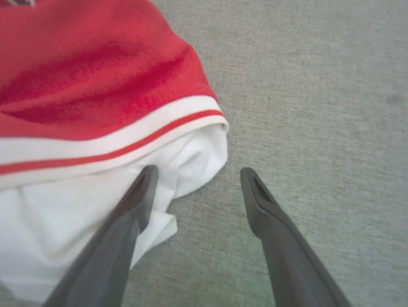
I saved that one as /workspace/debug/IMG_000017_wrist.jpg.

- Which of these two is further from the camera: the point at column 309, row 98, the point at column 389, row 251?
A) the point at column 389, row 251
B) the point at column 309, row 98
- B)
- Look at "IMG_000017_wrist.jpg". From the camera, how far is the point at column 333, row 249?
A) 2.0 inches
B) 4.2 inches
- B)
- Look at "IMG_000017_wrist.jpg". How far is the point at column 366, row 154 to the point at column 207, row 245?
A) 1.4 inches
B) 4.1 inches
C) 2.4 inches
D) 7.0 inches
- B)
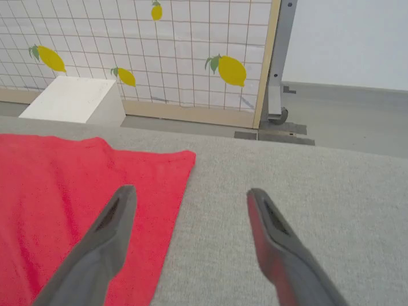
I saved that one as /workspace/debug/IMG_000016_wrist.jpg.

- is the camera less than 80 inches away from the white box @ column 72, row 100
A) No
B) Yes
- B)
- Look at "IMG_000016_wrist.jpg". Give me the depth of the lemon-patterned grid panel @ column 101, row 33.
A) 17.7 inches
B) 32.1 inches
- B)
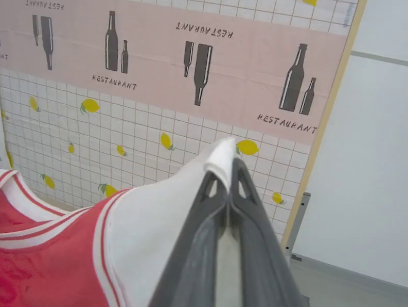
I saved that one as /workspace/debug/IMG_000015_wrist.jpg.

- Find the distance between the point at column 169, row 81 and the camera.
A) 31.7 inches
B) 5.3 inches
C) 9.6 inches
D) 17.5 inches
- A)
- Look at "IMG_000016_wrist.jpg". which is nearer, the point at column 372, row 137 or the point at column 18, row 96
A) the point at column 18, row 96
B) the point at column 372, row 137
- B)
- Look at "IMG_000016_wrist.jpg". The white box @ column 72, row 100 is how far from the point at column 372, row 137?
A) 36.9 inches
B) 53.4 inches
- A)
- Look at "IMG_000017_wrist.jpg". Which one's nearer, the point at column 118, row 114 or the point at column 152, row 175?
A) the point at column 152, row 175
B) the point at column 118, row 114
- A)
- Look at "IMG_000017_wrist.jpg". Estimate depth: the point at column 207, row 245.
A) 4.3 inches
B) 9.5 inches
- A)
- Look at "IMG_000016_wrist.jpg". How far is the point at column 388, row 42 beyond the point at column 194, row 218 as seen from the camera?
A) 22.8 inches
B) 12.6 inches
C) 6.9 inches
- A)
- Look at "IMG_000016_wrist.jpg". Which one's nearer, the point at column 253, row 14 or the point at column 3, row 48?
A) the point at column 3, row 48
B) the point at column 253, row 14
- B)
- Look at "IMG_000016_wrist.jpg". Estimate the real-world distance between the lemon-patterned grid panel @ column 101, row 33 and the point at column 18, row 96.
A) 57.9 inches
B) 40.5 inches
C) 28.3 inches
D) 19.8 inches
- D)
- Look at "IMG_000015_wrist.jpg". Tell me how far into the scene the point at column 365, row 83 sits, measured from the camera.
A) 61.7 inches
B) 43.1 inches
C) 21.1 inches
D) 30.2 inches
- D)
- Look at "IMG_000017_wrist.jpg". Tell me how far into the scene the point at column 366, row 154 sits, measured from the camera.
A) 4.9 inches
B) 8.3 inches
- A)
